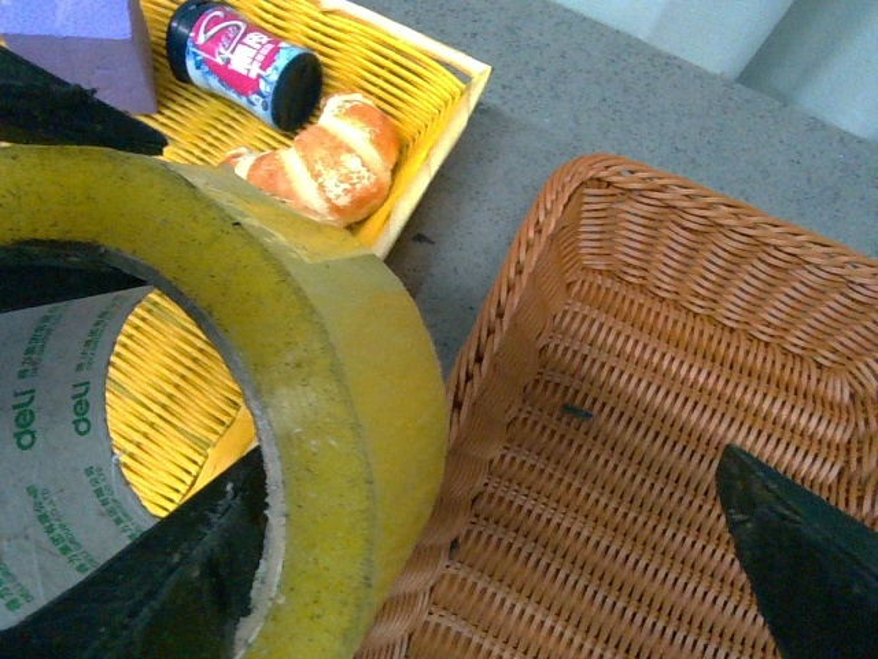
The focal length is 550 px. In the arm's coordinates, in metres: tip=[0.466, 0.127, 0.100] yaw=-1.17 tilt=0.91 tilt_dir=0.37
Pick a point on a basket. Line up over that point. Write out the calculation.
Basket: pixel (663, 323)
Where the gripper would land: (441, 517)
Offset right in the image ≈ 0.124 m
Offset up in the image ≈ 0.105 m
Image right, in the arm's axes = (cos(yaw), sin(yaw)) = (cos(-1.17), sin(-1.17)) = (0.390, -0.921)
Image up, in the arm's axes = (-sin(yaw), cos(yaw)) = (0.921, 0.390)
Move = offset right * image right + offset up * image up = 0.124 * (0.390, -0.921) + 0.105 * (0.921, 0.390) = (0.145, -0.073) m
Goal = tip + move = (0.466, 0.127) + (0.145, -0.073) = (0.611, 0.054) m
Length of the move = sqrt(0.145^2 + (-0.073)^2) = 0.162 m
Already lined up (within 0.02 m)? 0.162 >= 0.02, so no
